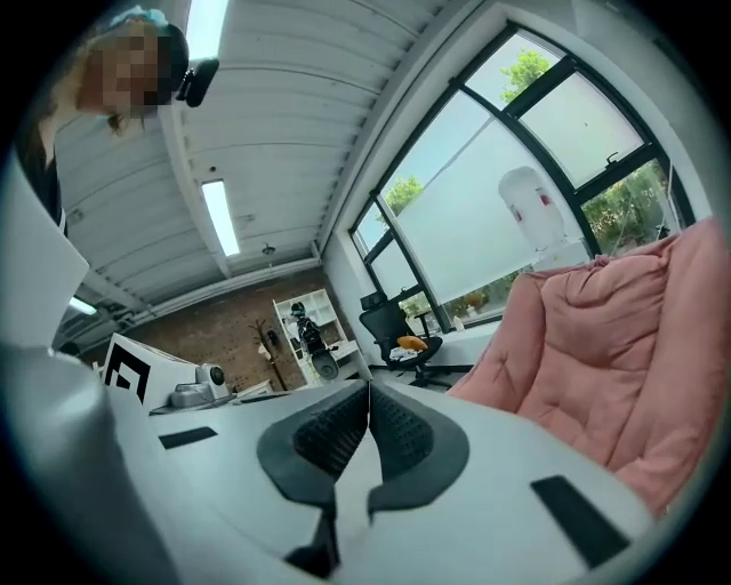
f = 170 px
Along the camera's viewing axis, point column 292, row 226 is 2.8 m out.
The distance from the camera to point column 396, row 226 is 2.3 m.
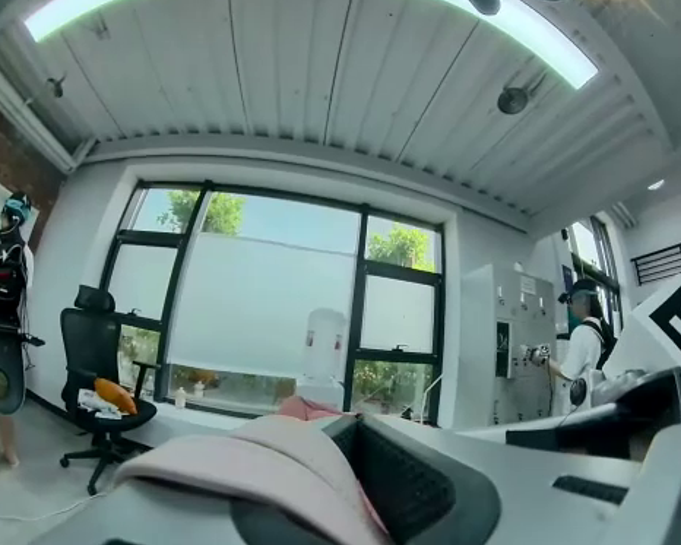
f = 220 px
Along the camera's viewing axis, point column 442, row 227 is 2.5 m out.
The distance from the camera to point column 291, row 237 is 2.3 m.
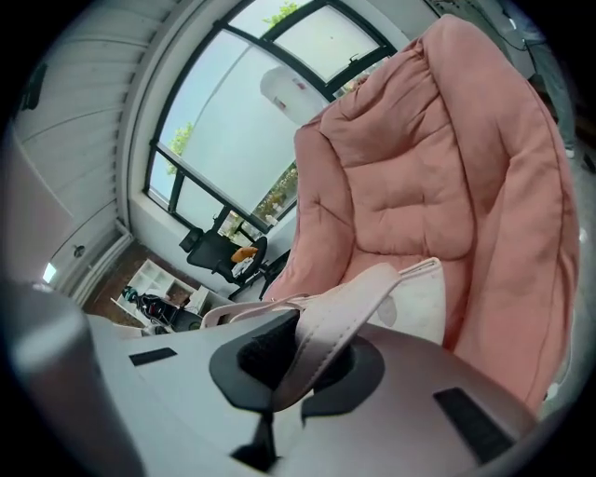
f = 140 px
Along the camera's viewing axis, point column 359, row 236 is 0.5 m out.
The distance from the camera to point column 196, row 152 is 1.4 m.
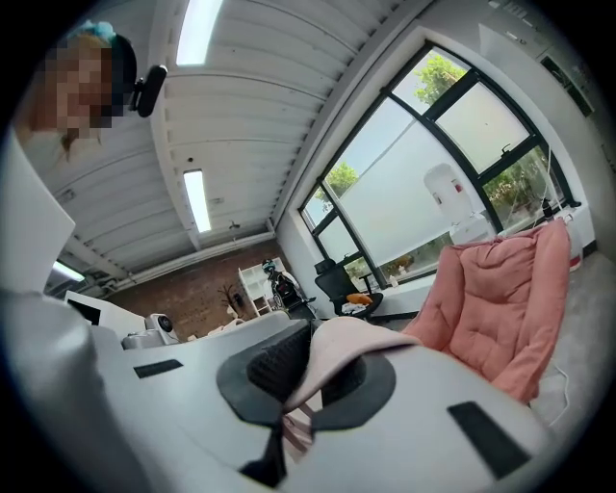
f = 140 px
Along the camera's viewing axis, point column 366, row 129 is 1.7 m out.
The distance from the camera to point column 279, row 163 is 2.2 m.
